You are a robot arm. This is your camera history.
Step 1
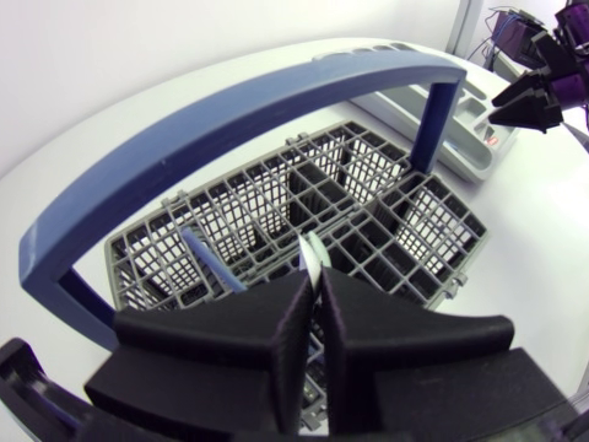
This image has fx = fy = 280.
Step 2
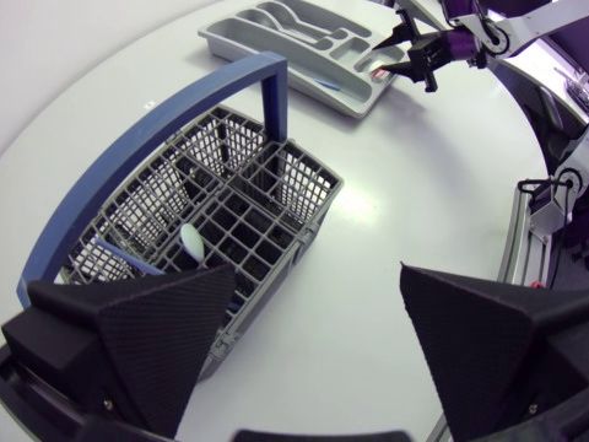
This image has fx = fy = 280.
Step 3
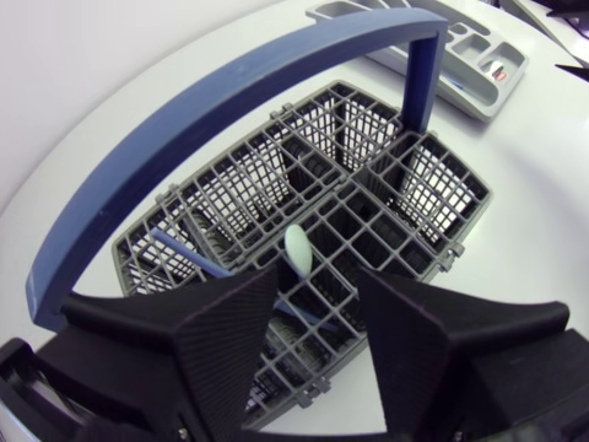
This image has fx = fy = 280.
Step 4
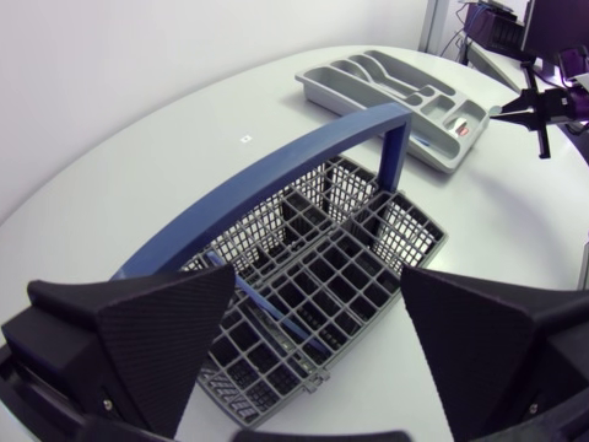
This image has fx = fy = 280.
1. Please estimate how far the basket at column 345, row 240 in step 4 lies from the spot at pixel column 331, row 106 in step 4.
0.368 m.
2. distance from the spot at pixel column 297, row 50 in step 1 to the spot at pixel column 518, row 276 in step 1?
0.822 m.
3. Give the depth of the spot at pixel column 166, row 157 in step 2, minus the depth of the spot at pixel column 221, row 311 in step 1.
0.167 m.
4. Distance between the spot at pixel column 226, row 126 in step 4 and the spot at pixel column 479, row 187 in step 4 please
0.476 m.
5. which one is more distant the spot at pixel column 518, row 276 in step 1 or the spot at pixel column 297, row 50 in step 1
The spot at pixel column 297, row 50 in step 1.
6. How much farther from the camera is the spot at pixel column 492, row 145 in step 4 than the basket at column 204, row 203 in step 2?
0.257 m.
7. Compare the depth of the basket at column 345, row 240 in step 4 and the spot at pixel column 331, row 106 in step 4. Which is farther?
The spot at pixel column 331, row 106 in step 4.
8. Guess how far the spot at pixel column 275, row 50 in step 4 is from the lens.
0.687 m.
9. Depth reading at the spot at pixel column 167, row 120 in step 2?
0.113 m.
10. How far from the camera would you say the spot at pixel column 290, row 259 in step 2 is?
0.209 m.
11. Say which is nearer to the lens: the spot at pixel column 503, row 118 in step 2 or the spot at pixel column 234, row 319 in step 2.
The spot at pixel column 234, row 319 in step 2.
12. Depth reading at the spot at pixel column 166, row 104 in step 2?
0.116 m.
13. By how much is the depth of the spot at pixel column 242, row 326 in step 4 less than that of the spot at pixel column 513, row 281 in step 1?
0.168 m.
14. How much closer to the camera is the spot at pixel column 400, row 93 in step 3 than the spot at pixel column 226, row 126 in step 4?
0.160 m.
